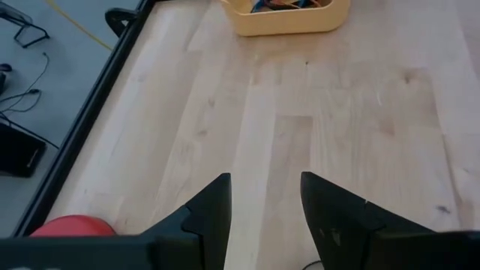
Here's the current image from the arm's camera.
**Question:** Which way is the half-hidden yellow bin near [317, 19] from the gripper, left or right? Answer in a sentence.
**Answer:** To line up with the half-hidden yellow bin near [317, 19], the gripper must shift right.

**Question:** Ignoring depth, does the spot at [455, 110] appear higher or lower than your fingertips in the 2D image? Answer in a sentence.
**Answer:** The spot at [455, 110] is higher in the 2D image.

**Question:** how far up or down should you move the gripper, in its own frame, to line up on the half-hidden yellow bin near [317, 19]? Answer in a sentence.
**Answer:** Looking through the wrist camera, the vertical separation between the gripper's forward line and the half-hidden yellow bin near [317, 19] is 3.8 in up.

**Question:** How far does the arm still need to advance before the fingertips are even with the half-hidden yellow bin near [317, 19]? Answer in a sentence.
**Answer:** The axial distance from the jaws to the half-hidden yellow bin near [317, 19] is 11.5 in.

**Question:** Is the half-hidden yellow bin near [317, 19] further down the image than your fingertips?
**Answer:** No.

